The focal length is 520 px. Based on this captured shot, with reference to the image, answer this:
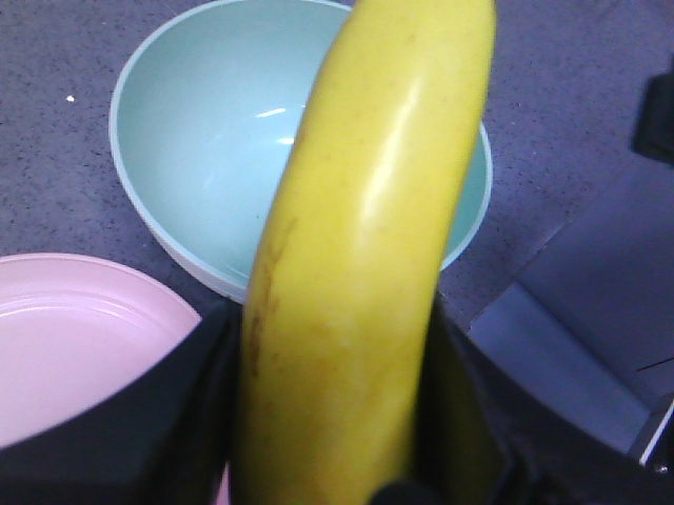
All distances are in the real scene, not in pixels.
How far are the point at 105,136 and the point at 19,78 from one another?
0.238ft

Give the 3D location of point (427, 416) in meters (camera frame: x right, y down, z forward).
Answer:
(0.018, 0.038, 0.105)

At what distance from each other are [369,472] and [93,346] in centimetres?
22.3

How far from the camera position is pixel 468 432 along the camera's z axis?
8.4 centimetres

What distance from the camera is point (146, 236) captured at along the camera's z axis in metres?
0.32

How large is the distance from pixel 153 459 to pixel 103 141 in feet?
1.04

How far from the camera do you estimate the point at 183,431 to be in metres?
0.08

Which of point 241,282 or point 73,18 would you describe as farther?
point 73,18

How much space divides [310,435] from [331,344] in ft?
0.06

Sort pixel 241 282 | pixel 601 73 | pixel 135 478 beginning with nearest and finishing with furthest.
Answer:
pixel 135 478, pixel 241 282, pixel 601 73

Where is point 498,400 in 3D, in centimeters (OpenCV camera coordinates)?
(2.6, 2.7, 8.3)

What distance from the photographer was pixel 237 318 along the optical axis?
0.372ft

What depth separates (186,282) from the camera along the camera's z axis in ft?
1.01

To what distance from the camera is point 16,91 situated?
0.34 metres

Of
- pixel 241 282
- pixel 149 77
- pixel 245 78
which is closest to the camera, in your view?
pixel 241 282

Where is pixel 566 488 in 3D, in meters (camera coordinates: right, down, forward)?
(0.026, 0.030, 0.060)

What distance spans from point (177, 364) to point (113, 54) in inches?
13.90

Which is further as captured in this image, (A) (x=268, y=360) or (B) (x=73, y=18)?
(B) (x=73, y=18)

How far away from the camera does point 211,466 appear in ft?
0.31

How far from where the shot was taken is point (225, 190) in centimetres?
33.4

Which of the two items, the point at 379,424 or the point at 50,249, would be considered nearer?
the point at 379,424

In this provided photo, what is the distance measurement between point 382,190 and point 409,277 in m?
0.02

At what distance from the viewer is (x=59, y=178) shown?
1.055 feet
